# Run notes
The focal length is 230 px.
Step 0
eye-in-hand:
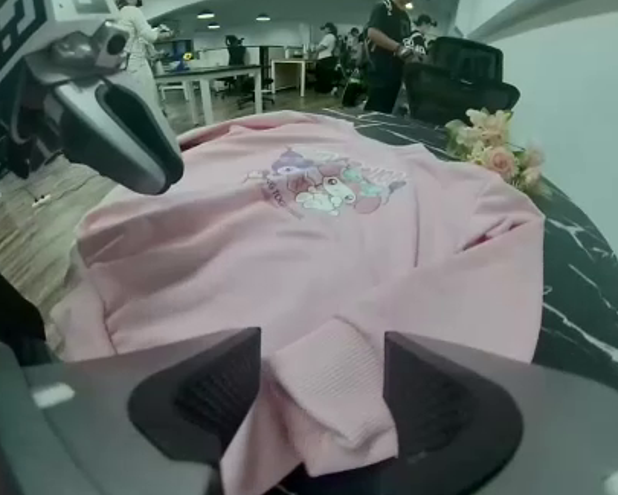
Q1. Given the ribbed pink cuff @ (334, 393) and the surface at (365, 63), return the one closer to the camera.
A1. The ribbed pink cuff @ (334, 393).

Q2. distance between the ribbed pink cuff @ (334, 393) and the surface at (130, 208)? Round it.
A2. About 27 cm.

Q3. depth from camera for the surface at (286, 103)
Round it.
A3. About 351 cm.

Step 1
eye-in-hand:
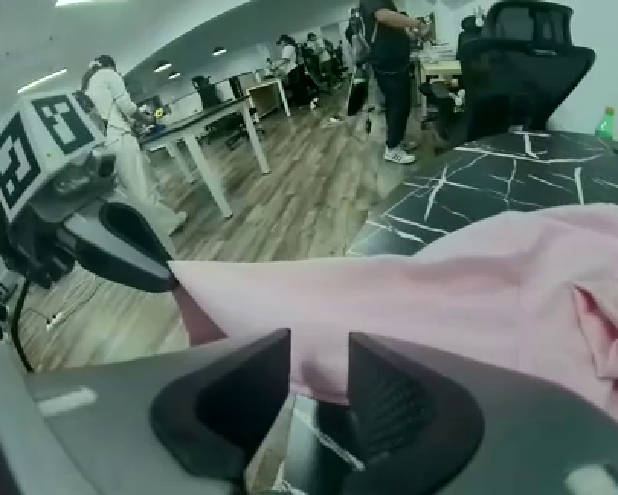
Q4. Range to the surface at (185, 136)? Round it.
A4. About 130 cm.

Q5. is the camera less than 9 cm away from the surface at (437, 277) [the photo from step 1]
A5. No.

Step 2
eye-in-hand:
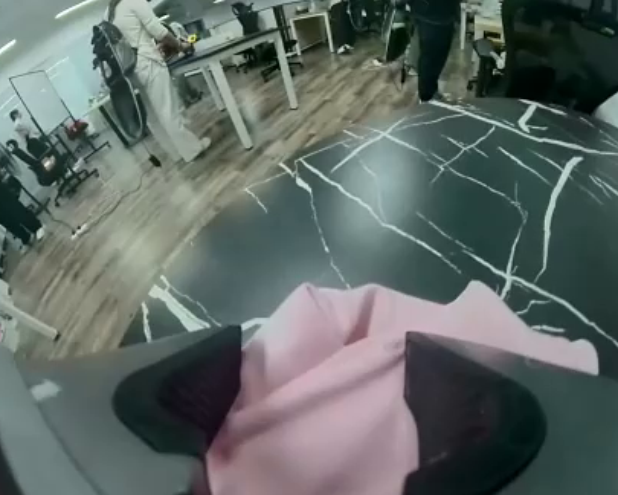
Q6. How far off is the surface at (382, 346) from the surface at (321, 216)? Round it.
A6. About 11 cm.

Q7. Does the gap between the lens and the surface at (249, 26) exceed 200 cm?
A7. Yes.

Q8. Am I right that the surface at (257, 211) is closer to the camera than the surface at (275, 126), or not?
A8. Yes.

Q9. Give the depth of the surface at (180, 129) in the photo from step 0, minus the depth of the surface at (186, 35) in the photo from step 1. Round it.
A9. -47 cm.

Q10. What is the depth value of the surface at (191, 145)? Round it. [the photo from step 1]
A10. About 134 cm.

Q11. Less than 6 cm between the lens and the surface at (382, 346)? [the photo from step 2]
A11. No.

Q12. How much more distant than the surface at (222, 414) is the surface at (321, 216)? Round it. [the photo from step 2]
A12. About 10 cm.

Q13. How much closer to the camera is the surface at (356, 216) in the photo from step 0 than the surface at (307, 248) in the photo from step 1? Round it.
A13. 106 cm.

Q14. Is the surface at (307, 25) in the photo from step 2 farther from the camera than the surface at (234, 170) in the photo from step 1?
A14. Yes.

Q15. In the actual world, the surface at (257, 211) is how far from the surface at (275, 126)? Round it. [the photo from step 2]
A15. About 195 cm.

